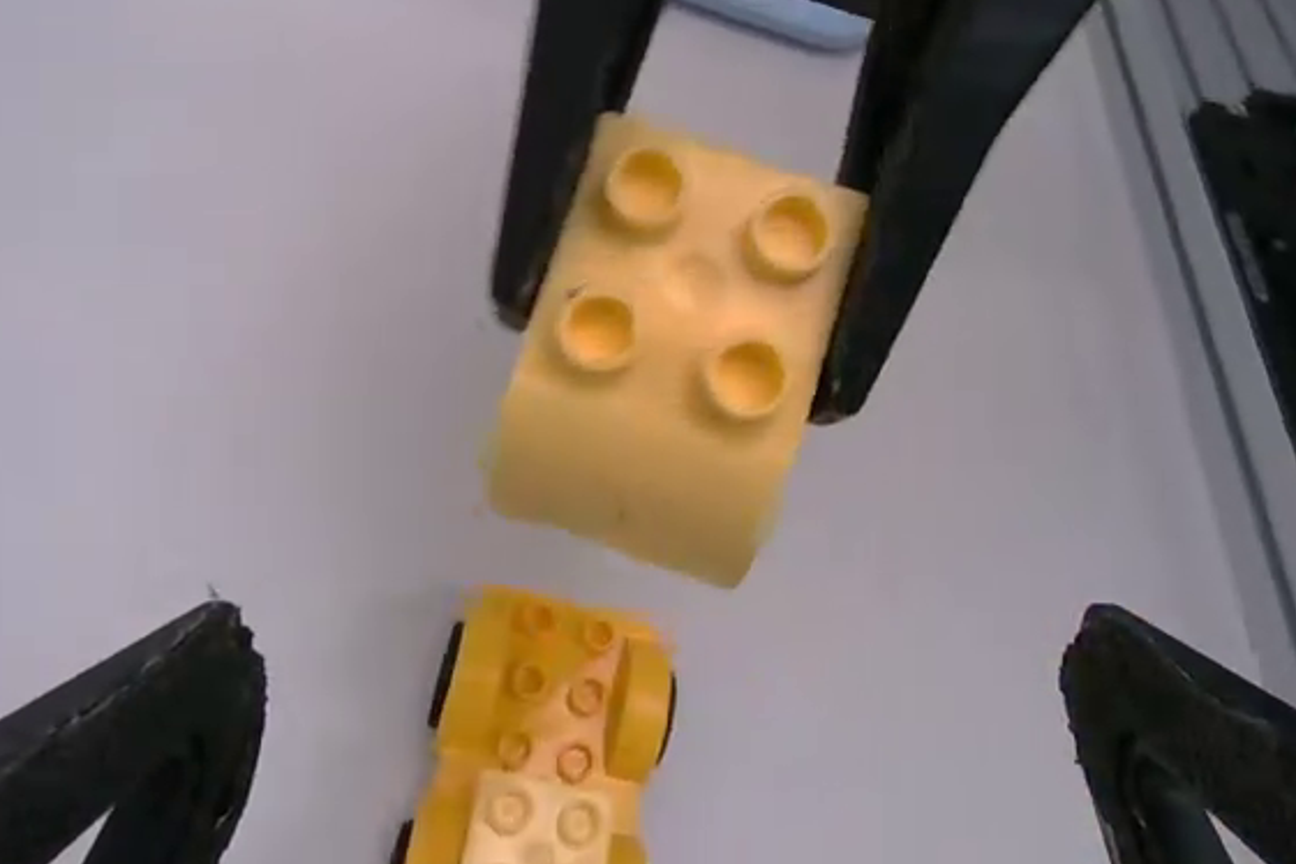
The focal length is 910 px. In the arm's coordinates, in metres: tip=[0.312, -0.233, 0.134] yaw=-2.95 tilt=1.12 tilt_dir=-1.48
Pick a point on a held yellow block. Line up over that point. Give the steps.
Held yellow block: pixel (666, 345)
Going straight down, the gripper lands at: (538, 839)
Error right in the picture ≈ -0.002 m
Error up in the picture ≈ 0.026 m
Picture right, in the arm's axes = (cos(yaw), sin(yaw)) = (cos(-2.95), sin(-2.95)) = (-0.982, -0.190)
Picture up, in the arm's axes = (-sin(yaw), cos(yaw)) = (0.190, -0.982)
Move = error right × picture right + error up × picture up = -0.002 × (-0.982, -0.190) + 0.026 × (0.190, -0.982) = (0.007, -0.025) m
New position = tip + move = (0.312, -0.233) + (0.007, -0.025) = (0.319, -0.258) m
Distance to move = √(0.007² + (-0.025)²) = 0.026 m
Lined up to begin with (within 0.02 m)? 0.026 ≥ 0.02, so no
